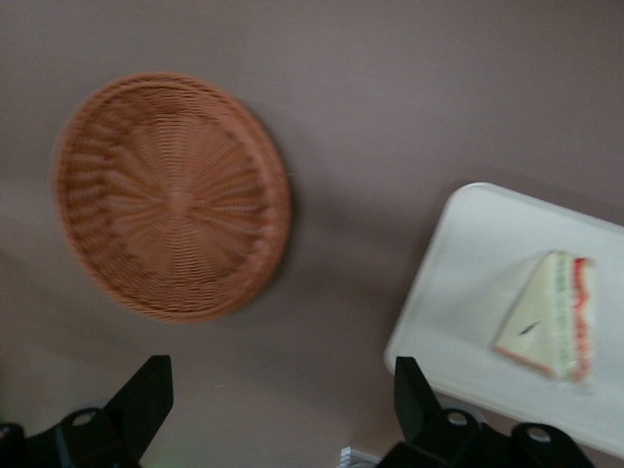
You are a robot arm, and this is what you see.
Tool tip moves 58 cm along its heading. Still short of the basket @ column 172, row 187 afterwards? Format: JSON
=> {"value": false}
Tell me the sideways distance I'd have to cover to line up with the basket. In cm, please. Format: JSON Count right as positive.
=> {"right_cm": -16.6}
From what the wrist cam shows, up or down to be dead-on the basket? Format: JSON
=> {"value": "up"}
